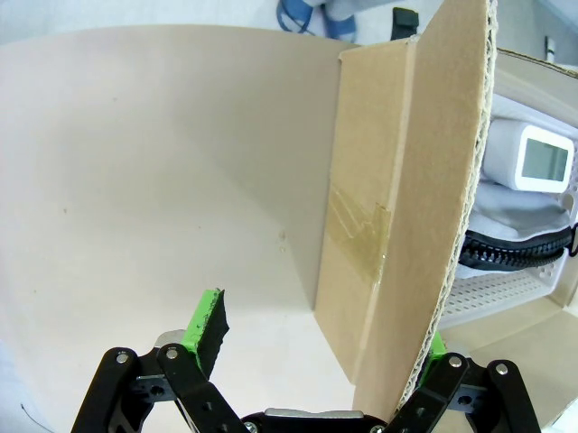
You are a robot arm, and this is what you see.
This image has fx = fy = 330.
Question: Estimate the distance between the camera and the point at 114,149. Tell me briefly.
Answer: Close to 0.229 m.

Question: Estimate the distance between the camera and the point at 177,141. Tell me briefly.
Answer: Close to 0.241 m.

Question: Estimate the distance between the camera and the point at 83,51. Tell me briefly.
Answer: Close to 0.194 m.

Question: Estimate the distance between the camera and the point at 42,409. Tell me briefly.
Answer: Close to 0.297 m.

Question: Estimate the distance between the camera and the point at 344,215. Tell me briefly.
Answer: Close to 0.255 m.

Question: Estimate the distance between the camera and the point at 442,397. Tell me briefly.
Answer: Close to 0.081 m.

